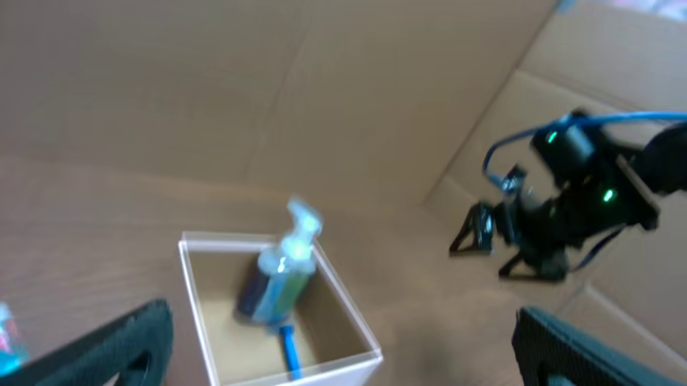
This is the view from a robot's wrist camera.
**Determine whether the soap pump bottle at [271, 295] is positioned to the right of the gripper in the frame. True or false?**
false

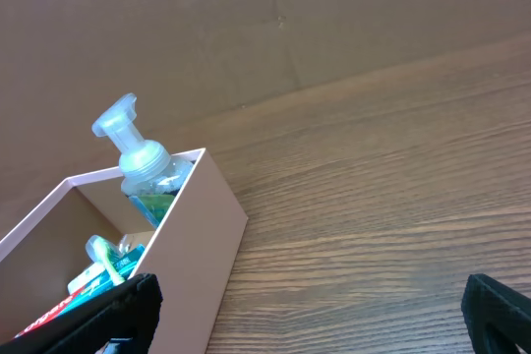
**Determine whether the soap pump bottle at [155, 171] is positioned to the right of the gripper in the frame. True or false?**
false

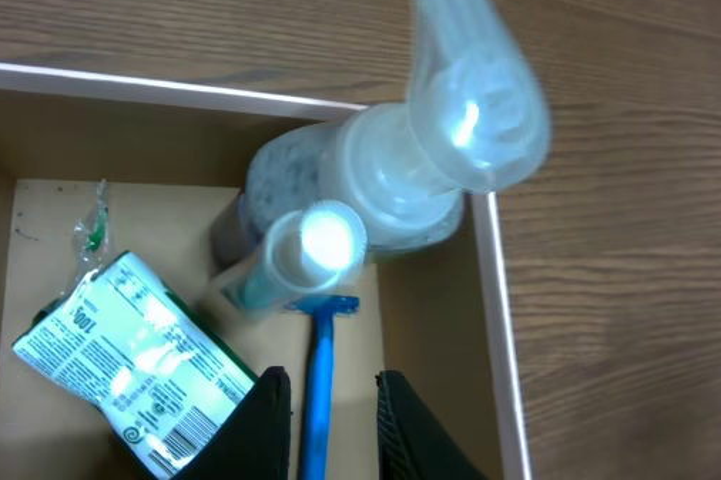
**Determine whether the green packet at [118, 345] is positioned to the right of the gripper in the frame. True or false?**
false

